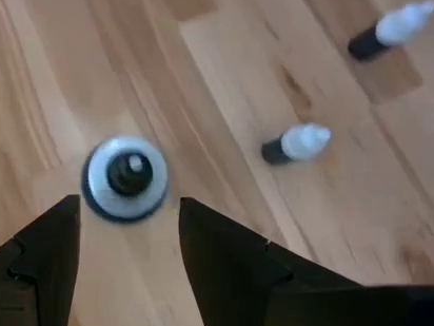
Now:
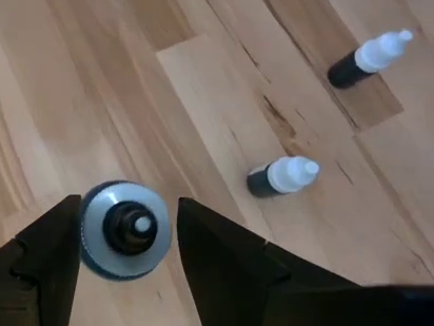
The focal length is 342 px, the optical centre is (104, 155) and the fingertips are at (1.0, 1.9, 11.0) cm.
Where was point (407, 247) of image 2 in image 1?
[417, 217]
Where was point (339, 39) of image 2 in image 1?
[362, 10]
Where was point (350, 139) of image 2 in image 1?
[367, 112]
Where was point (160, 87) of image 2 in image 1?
[181, 57]
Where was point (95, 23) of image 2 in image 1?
out of view
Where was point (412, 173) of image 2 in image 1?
[427, 146]
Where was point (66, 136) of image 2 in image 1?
[91, 103]
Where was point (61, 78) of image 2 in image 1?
[87, 49]
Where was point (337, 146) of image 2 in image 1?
[353, 118]
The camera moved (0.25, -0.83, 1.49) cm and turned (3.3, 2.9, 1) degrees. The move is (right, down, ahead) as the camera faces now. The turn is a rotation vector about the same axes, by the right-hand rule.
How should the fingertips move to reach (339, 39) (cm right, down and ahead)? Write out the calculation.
Match in image 1: (362, 10)
Lens distortion: small
With the camera's turn undone = (362, 10) rotated by (-3.3, -2.9, -1) degrees = (328, 33)
Shift in x = 328 - 339 = -11 px
Pixels from centre = 328 - 104 = 224 px
Depth = (focal length × move right - pixels from centre × move ahead) / shift = (342 × 0.25 - 224 × 1.49) / (-11) = (85.5 - 333.76) / (-11) = -248.26 / (-11) = 22.6 cm
Right of the camera ≈ 15.8 cm
Down from the camera ≈ -7.7 cm
Offset = (right, down, depth) - fingertips = (15.8, -7.7, 22.6) - (1.0, 1.9, 11.0) = (14.8, -9.6, 11.6) cm
Would the fingertips close on that exact spot? no
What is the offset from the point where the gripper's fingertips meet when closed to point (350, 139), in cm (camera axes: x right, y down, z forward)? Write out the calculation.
Match in image 1: (367, 112)
Lens distortion: small
With the camera's turn undone = (367, 112) rotated by (-3.3, -2.9, -1) degrees = (338, 129)
Shift in x = 338 - 350 = -12 px
Pixels from centre = 338 - 104 = 234 px
Depth = (focal length × move right - pixels from centre × move ahead) / shift = (342 × 0.25 - 234 × 1.49) / (-12) = (85.5 - 348.66) / (-12) = -263.16 / (-12) = 21.9 cm
Right of the camera ≈ 15.9 cm
Down from the camera ≈ -1.0 cm
Offset = (right, down, depth) - fingertips = (15.9, -1.0, 21.9) - (1.0, 1.9, 11.0) = (14.9, -2.9, 10.9) cm
Would the fingertips close on that exact spot? no
